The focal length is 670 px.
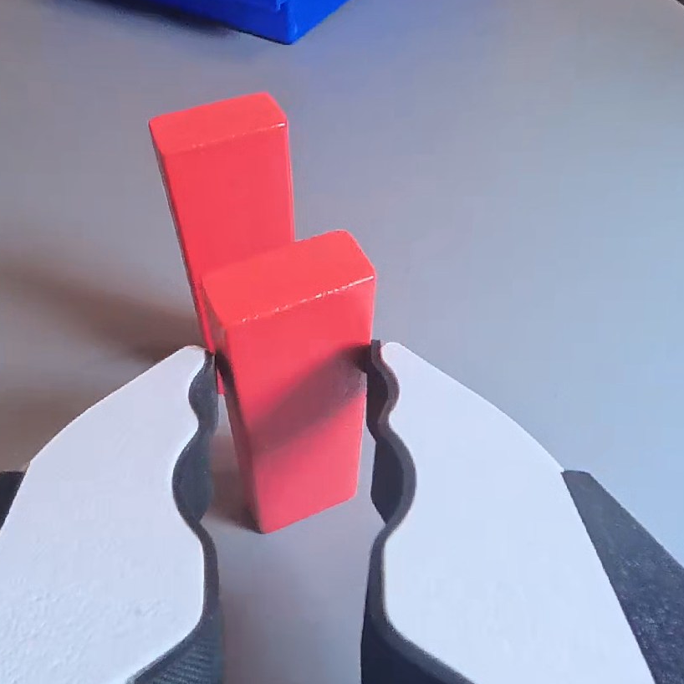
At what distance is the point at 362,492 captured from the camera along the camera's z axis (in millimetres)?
193

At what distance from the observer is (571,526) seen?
0.085 metres

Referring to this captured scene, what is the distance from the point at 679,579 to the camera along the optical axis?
3.08 inches

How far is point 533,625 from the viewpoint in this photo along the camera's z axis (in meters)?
0.071

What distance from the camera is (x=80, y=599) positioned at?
2.79 inches

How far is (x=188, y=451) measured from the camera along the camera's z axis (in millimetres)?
95

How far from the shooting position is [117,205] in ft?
0.911
